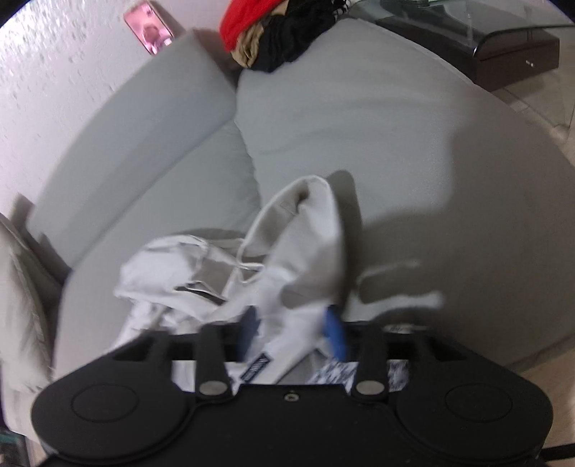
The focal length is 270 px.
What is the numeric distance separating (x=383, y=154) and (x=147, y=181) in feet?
2.031

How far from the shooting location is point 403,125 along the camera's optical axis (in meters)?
0.225

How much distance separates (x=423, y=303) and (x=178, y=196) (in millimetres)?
466

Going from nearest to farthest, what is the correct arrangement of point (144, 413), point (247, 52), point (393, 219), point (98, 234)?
1. point (144, 413)
2. point (393, 219)
3. point (247, 52)
4. point (98, 234)

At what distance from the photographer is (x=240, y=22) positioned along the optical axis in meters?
0.370

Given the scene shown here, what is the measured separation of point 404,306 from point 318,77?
321 mm

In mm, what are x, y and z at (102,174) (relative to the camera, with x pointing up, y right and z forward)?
(212, -528, 582)

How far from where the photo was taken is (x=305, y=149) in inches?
11.96

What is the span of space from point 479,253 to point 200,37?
2.305ft

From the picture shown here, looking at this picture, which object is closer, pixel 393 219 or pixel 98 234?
pixel 393 219

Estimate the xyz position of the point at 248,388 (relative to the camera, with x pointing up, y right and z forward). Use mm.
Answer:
(-35, -12, 63)

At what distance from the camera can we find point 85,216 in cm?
63.5

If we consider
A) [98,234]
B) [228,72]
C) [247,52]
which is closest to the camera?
[247,52]

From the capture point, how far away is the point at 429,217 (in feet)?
0.620

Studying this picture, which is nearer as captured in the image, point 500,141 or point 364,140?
point 500,141

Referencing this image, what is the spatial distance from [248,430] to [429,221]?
0.191m

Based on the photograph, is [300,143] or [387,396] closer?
[387,396]

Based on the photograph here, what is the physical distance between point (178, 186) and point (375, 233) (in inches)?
16.99

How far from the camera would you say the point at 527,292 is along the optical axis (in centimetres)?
13.1

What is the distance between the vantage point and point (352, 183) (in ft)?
0.800

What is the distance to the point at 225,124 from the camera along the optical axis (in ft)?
1.790

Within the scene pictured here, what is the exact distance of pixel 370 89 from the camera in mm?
261

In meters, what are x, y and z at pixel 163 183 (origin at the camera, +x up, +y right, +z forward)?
(0.156, -0.302, 0.552)
